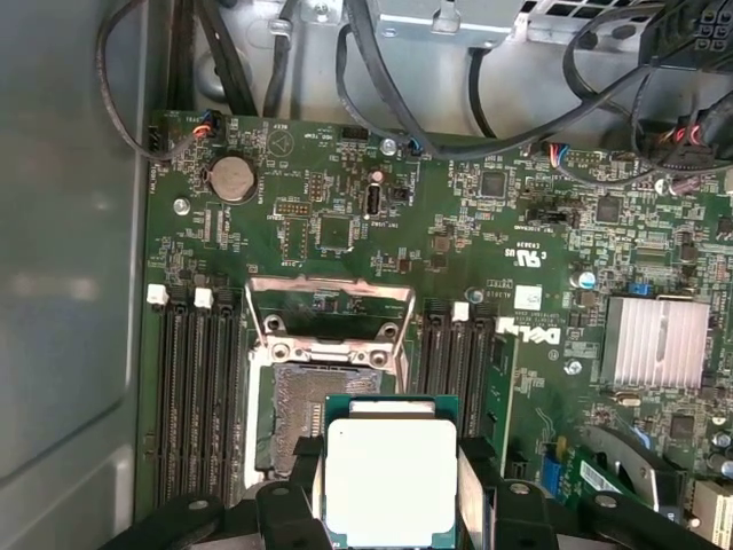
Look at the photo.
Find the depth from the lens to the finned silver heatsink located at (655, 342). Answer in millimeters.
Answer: 217mm
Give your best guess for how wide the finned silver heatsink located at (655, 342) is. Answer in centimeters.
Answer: 4.7cm
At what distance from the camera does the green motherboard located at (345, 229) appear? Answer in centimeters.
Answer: 21.9cm
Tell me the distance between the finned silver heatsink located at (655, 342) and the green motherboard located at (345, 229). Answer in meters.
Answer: 0.160m
